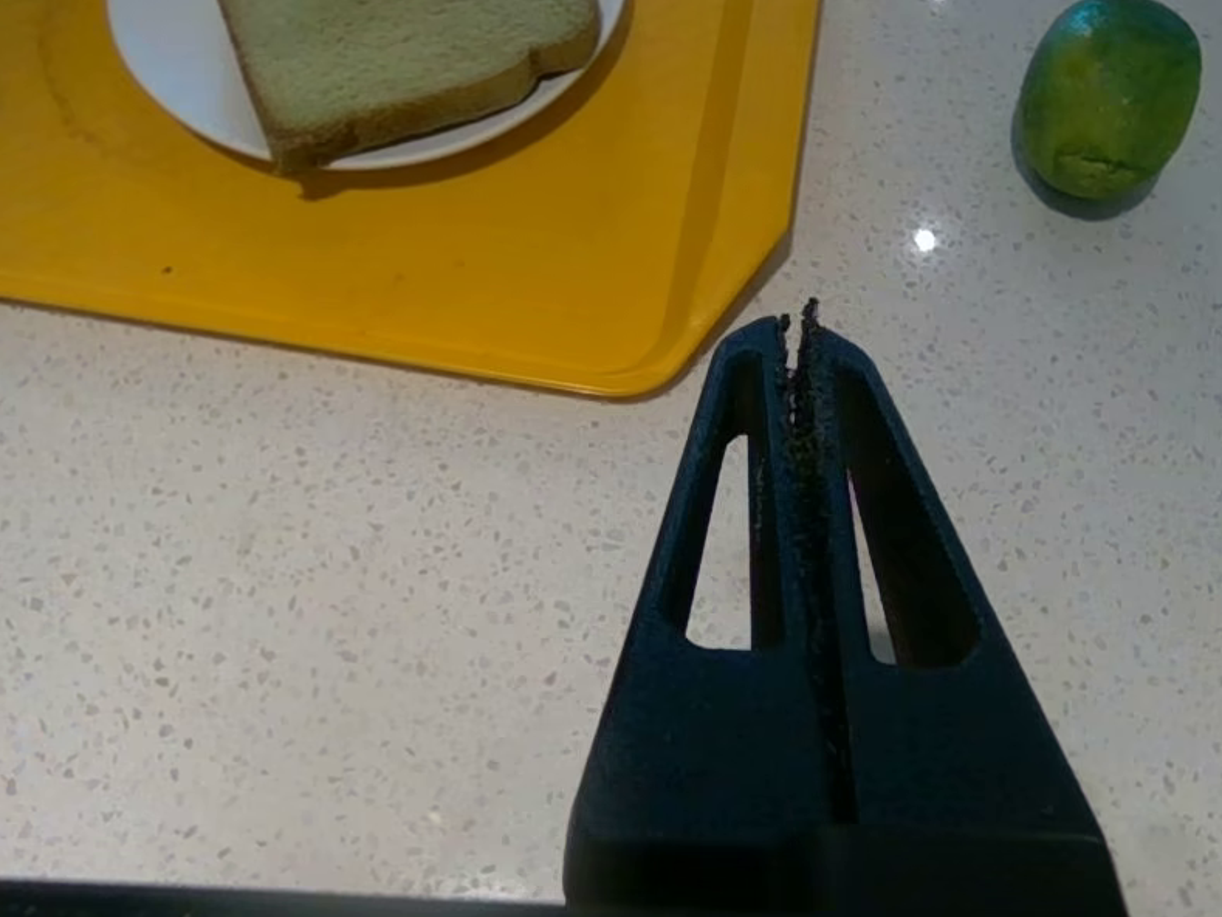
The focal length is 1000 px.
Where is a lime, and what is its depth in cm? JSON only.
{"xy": [1117, 64], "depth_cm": 32.8}
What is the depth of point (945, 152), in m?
0.381
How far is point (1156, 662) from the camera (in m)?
0.306
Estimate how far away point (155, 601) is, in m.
0.295
